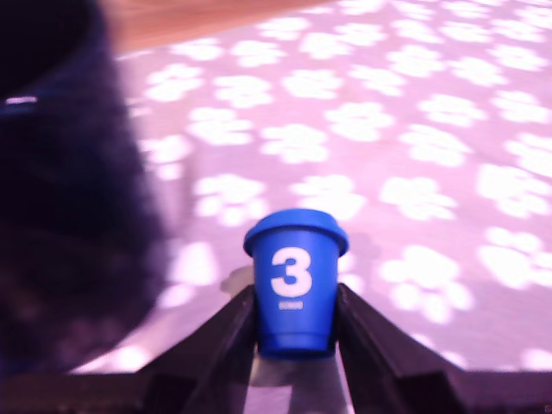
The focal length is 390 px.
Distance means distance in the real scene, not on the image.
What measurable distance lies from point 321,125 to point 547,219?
0.116 meters

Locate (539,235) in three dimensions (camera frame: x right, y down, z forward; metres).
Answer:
(0.116, 0.012, 0.172)

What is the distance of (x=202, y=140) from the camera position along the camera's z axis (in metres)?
0.204

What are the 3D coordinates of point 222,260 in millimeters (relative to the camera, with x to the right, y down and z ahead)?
(-21, 22, 160)

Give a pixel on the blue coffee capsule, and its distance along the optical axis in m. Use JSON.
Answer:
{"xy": [295, 294], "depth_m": 0.112}

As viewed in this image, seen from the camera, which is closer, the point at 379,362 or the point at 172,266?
the point at 379,362

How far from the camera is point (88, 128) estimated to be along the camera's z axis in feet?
0.270

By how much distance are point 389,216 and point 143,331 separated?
112 mm

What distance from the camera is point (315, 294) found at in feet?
0.373

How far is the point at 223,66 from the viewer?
0.817 ft

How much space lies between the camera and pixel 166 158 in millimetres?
195

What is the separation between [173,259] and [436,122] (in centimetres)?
16.0

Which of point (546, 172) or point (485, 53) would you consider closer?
point (546, 172)

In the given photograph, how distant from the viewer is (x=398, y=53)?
26.6 centimetres

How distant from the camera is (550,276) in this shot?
0.522 ft

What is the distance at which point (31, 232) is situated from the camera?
0.273ft

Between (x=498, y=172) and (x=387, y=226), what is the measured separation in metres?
0.070

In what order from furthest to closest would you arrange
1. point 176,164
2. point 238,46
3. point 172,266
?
1. point 238,46
2. point 176,164
3. point 172,266

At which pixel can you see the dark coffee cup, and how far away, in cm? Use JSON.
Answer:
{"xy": [59, 172], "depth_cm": 8.1}
